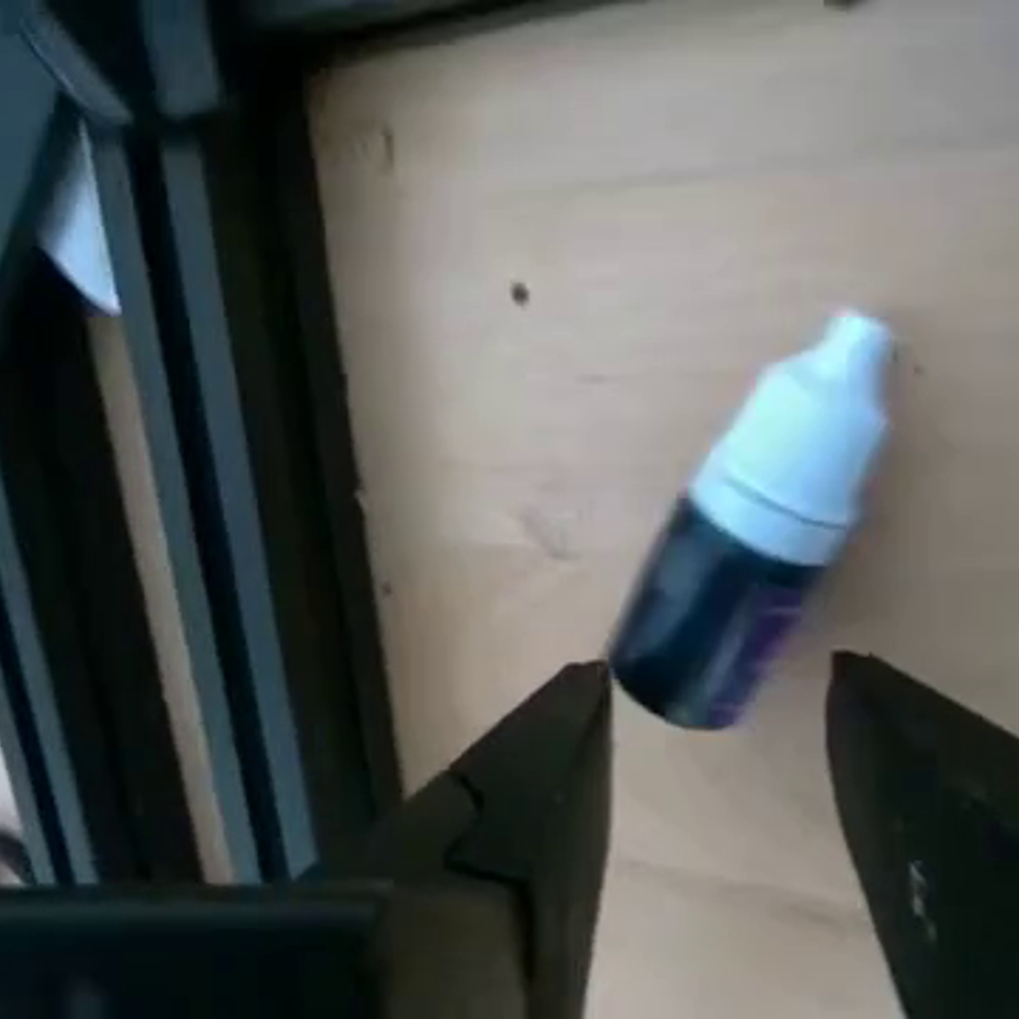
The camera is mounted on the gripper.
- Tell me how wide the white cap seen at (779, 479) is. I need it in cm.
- About 1.5 centimeters.
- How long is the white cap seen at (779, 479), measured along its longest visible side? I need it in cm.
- About 2.6 centimeters.
